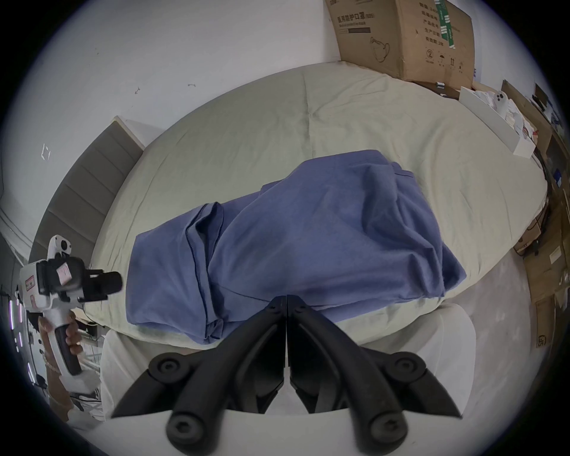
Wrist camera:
The depth at the surface at column 354, row 123 is 0.26m.
As the crow flies, the surface at column 369, row 169 to the surface at column 306, row 283 is 0.13m.
Subtracting the depth of the surface at column 351, row 257 from that of the surface at column 369, row 169 gives 0.02m.
The surface at column 324, row 88 is at a depth of 0.38m.
